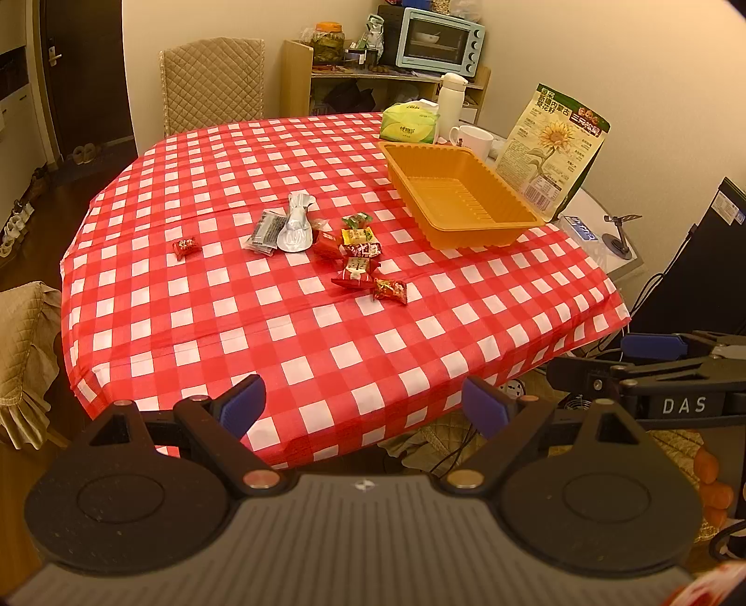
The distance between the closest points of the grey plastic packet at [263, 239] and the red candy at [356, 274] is 9.7 centimeters.
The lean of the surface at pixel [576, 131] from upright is 19°.
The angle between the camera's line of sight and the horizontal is 48°.
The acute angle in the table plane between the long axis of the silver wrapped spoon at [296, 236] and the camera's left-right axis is 84°.
